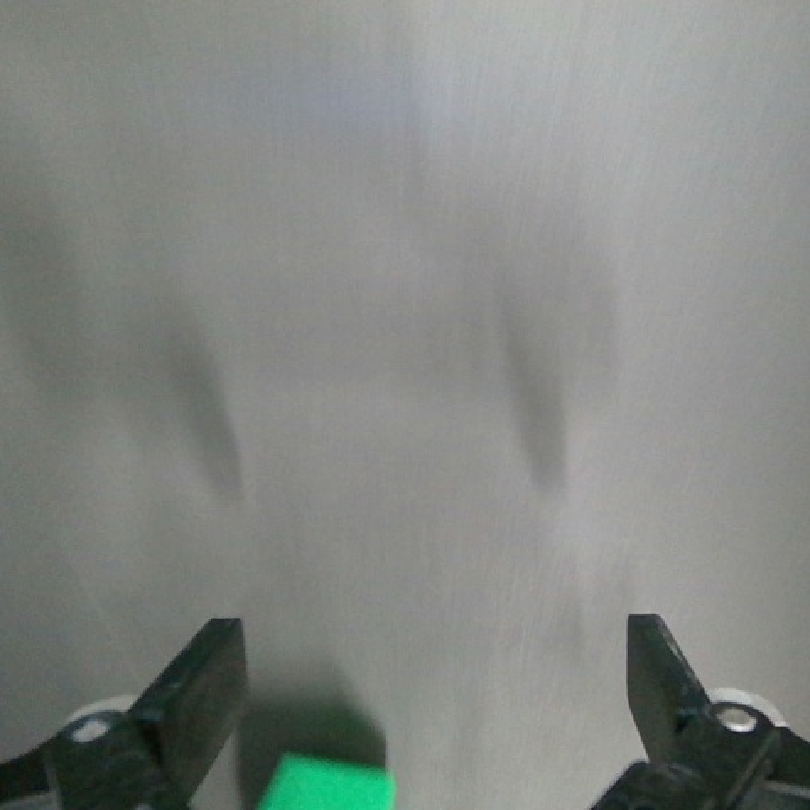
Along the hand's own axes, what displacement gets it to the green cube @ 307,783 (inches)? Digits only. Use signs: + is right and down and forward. -1.6, 2.0, 0.9
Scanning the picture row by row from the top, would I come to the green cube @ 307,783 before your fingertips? no
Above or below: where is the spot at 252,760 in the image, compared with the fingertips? below
